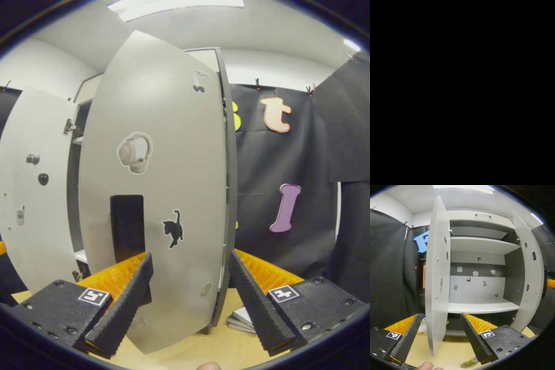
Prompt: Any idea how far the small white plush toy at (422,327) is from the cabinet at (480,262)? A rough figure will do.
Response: approximately 758 mm

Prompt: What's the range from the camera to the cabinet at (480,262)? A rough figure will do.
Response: approximately 662 mm

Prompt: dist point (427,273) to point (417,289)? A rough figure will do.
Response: approximately 922 mm

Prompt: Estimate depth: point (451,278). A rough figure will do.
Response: approximately 650 mm

